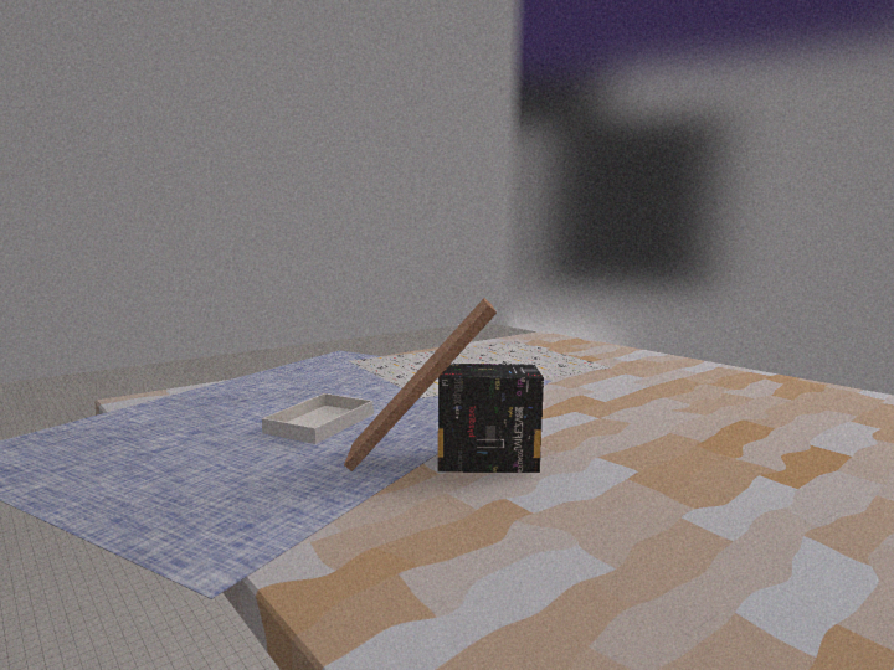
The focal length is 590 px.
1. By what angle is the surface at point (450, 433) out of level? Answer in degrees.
90
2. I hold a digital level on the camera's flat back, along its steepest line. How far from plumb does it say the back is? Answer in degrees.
10
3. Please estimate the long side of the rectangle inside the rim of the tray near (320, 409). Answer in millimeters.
89
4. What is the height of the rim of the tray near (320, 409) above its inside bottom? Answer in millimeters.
12
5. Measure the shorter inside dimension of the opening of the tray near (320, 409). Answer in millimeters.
56
